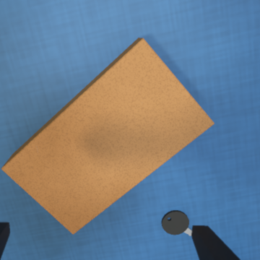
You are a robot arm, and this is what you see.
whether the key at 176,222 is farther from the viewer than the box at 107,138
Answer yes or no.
yes
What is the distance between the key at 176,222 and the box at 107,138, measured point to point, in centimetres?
12.9 cm
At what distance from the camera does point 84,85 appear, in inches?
10.4 in
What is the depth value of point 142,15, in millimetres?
250 mm
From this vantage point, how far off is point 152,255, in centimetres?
32.5 cm
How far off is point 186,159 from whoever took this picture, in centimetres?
29.3 cm
